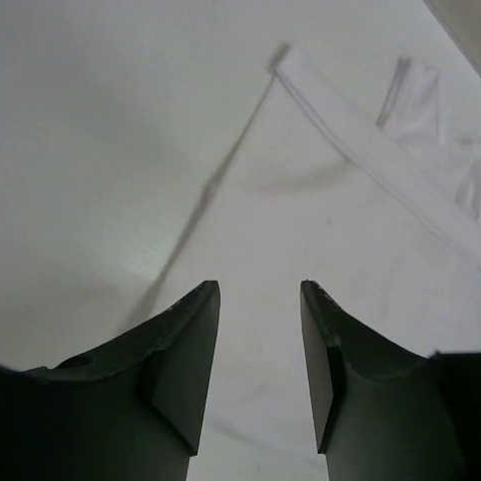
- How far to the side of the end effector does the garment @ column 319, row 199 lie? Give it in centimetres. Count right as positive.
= 4.0
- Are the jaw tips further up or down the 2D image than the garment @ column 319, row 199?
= down
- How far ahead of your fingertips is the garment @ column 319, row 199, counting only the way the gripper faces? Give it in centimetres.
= 12.5
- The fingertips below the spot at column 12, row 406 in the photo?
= no
